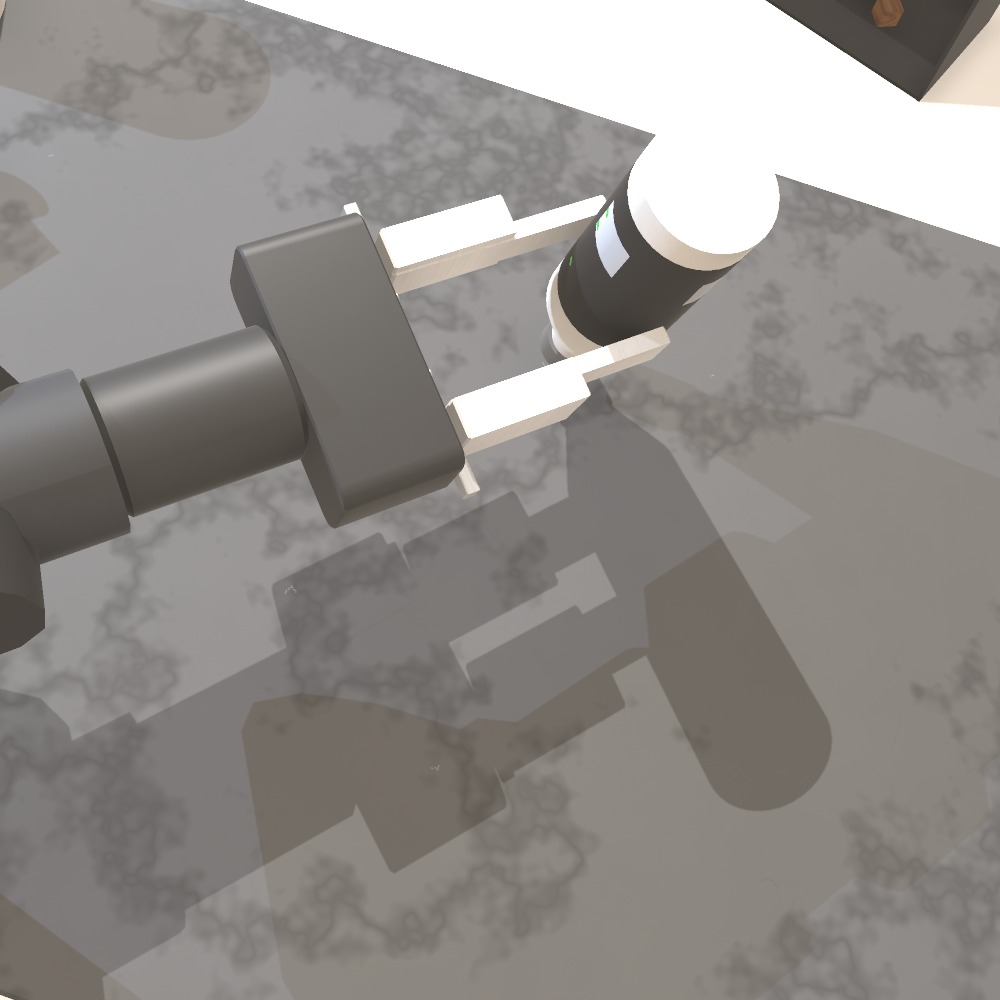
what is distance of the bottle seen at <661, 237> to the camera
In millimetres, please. 477
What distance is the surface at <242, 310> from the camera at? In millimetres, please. 526
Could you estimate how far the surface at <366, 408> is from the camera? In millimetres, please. 491
